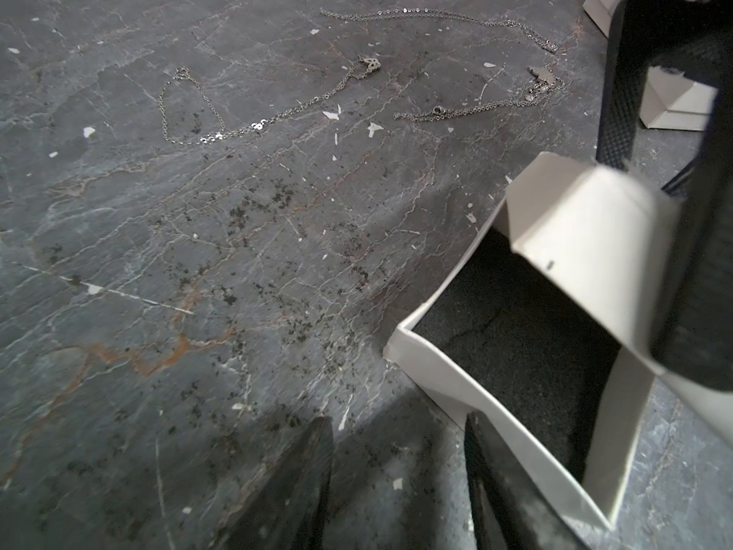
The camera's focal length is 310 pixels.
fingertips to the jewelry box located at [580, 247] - 2.8 in
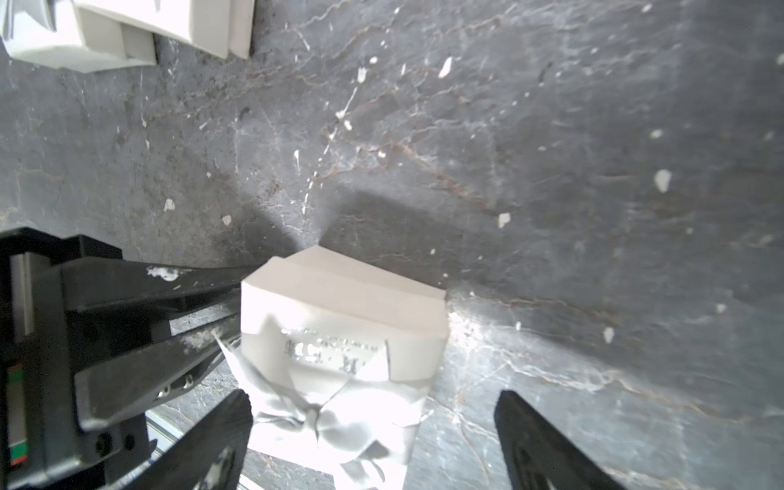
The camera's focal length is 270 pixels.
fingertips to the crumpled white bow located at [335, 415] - 0.9 in
